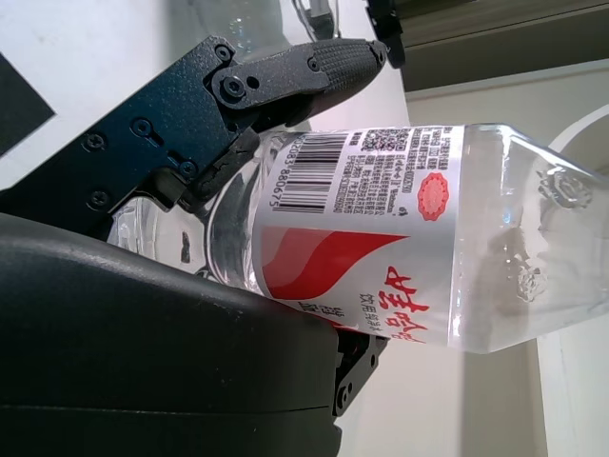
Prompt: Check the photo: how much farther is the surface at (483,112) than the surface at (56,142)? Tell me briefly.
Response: Something like 67.8 centimetres.

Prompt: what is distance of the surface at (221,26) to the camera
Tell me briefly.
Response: It's about 26.7 centimetres away.

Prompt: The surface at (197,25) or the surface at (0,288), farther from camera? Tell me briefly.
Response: The surface at (197,25) is the farther one.

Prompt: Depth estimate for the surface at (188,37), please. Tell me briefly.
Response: 24.7 centimetres or so.

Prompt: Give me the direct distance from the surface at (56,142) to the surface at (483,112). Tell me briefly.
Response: About 88.1 centimetres.

